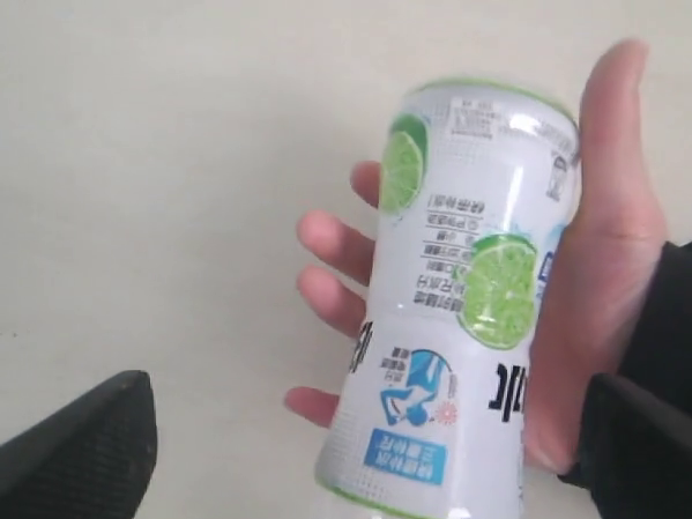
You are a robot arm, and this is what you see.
1. please estimate depth for the white barcode label
Answer in inches. Round it.
Its depth is about 6 inches.
2. Shift needed to aim at the white barcode label, excluding any forward motion? Answer in inches. Round it.
Needs 1 inch right and 2 inches up to point at the white barcode label.
